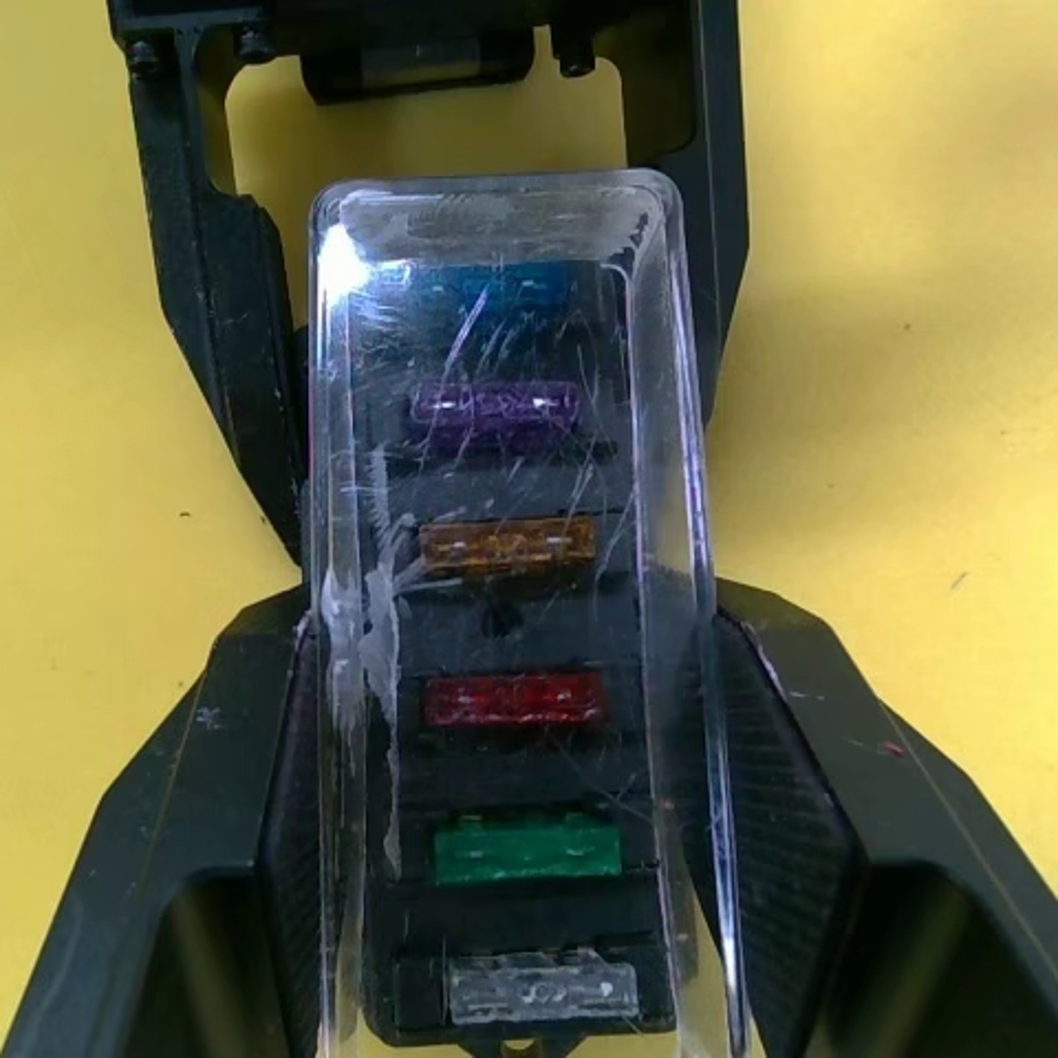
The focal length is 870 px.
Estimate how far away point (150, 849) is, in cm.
6.1
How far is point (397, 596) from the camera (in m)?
0.088
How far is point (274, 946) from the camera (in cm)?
6.3
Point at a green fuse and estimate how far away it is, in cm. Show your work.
Position in the image: (578, 847)
Endpoints: (434, 852), (619, 844)
Apparent size = √((619 - 434)² + (852 - 844)²) = 185 px
True size ≈ 1.8 cm
Distance = focal length · true size / apparent size = 870 · 1.8 / 185 = 8.5 cm
